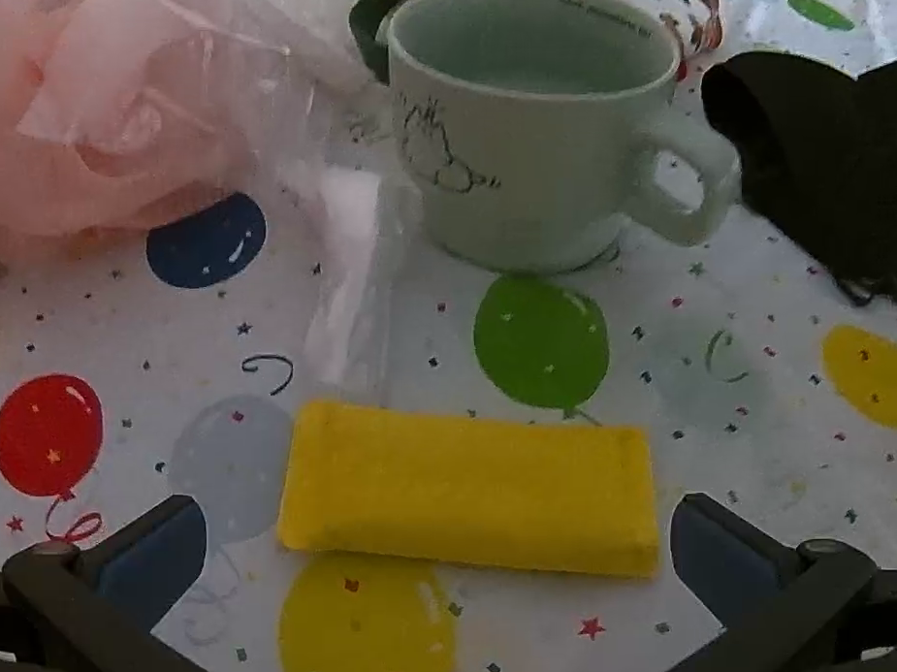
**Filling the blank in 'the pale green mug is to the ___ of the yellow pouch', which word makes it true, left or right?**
Right.

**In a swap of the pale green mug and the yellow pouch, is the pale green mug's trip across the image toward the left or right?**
Left.

